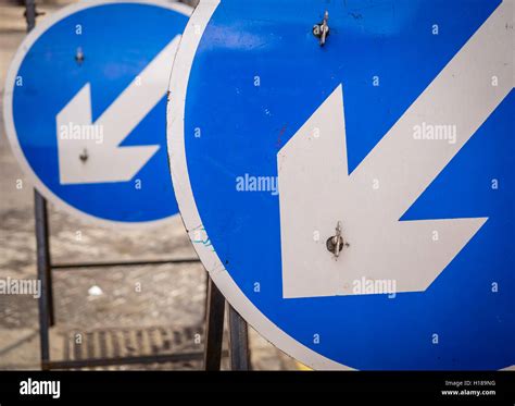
**Estimate the camera's range to the spot at 451,333. Report lengths in meters.**
1.54

**In terms of distance to the camera, which is greater: the spot at 427,271 or the sign support leg seen at 42,273?**
sign support leg seen at 42,273

**Along the camera's depth axis, how much farther is the spot at 99,169 than the spot at 419,136? Report lengths in meters.**
0.82

**How much is the distance from the white arrow seen at 111,127 to the sign support leg seen at 42,273? Report lengths in meters.**
0.50

